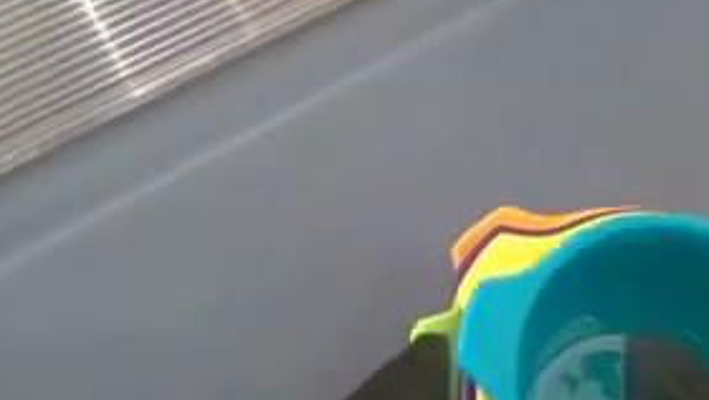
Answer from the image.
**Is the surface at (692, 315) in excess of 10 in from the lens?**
No.

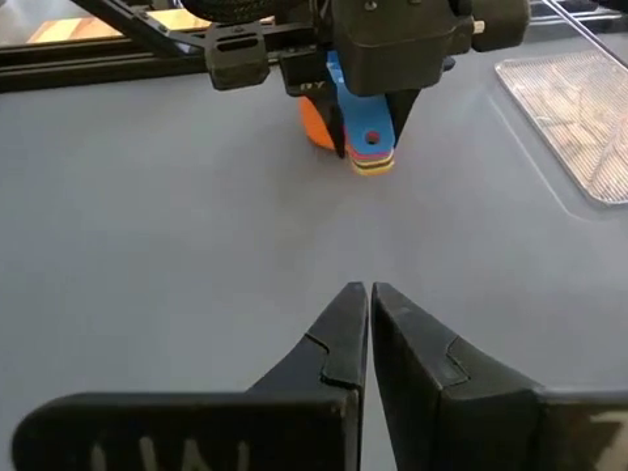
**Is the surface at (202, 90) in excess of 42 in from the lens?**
No.

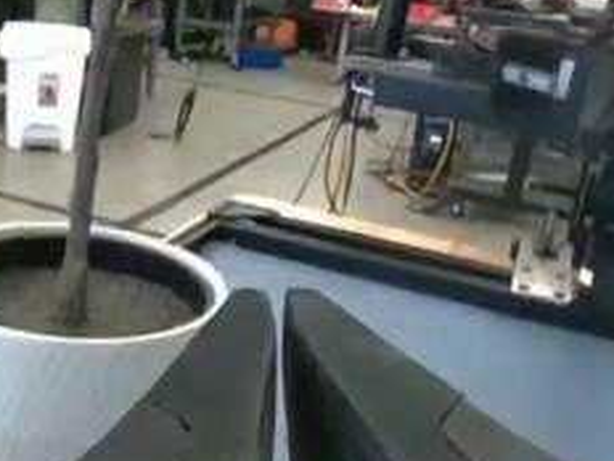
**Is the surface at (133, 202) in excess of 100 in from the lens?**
Yes.

